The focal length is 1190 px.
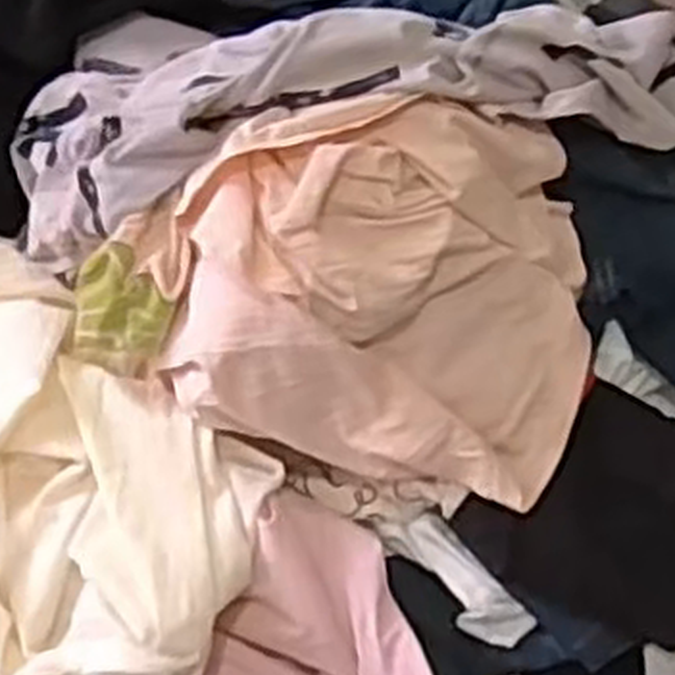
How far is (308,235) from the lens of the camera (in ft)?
2.238

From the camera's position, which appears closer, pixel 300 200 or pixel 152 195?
pixel 300 200

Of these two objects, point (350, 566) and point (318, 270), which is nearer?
point (318, 270)

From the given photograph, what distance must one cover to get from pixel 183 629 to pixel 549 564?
0.219 m

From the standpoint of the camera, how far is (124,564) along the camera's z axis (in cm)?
72.7

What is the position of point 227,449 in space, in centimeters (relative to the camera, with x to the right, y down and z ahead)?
(-6.8, 6.9, 76.5)

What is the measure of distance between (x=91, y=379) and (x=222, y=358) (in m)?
0.121

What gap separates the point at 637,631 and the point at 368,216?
316mm

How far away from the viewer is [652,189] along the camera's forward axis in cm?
77.0

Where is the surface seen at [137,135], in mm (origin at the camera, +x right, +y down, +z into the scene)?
(-127, -129, 762)

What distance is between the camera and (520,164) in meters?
0.721

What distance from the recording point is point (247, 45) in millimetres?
789

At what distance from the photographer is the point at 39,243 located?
34.71 inches

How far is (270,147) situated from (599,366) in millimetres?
251

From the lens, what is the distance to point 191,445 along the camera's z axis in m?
0.762

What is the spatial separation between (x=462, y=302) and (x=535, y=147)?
10.7cm

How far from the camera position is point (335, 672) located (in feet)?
2.445

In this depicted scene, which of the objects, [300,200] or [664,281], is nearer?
[300,200]

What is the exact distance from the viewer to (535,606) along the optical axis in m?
0.743

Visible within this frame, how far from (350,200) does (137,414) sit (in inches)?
7.92

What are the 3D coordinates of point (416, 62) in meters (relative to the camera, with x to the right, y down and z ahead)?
(0.048, -0.167, 0.710)
